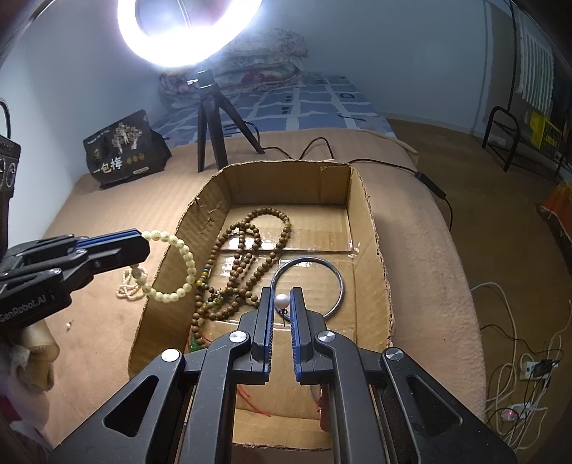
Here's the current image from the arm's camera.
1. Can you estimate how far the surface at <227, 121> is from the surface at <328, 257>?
Estimated: 0.599 meters.
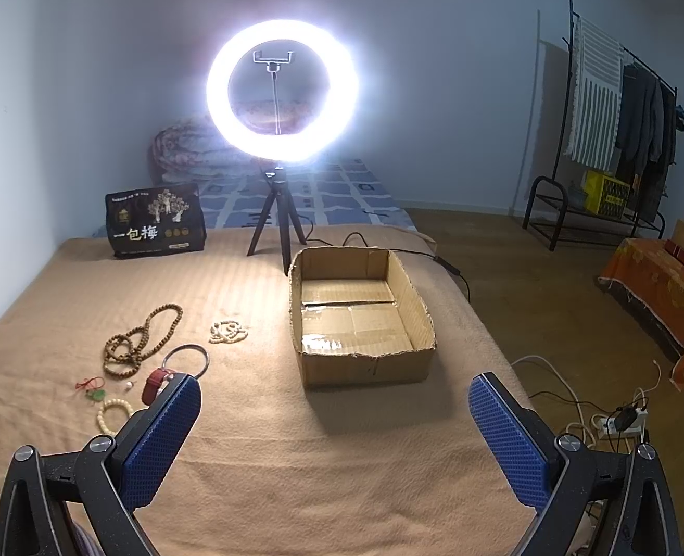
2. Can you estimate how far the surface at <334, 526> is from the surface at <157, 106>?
Estimated: 1.603 meters.
